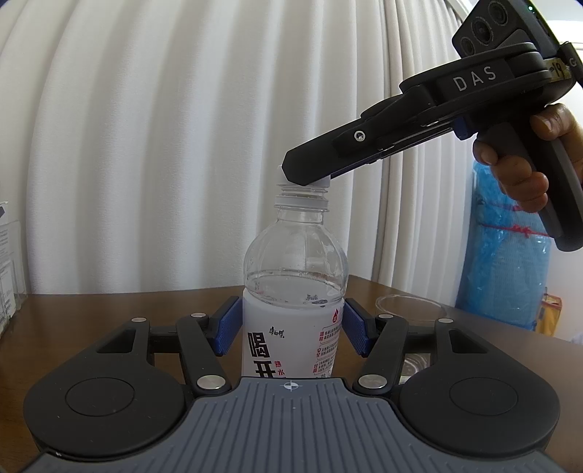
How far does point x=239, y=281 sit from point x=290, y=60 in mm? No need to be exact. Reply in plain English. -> The direct distance between point x=290, y=60 and point x=239, y=281 works out to 519 mm.
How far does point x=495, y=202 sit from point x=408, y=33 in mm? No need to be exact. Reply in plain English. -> The direct distance between point x=408, y=33 and point x=495, y=202 works out to 856 mm.
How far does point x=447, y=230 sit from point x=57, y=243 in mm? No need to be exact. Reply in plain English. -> The direct distance between point x=57, y=243 and point x=447, y=230 works out to 1197 mm.
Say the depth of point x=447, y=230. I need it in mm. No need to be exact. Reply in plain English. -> The picture puts point x=447, y=230 at a depth of 966 mm.
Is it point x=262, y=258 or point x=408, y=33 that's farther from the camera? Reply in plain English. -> Between point x=262, y=258 and point x=408, y=33, the object deeper in the scene is point x=408, y=33.
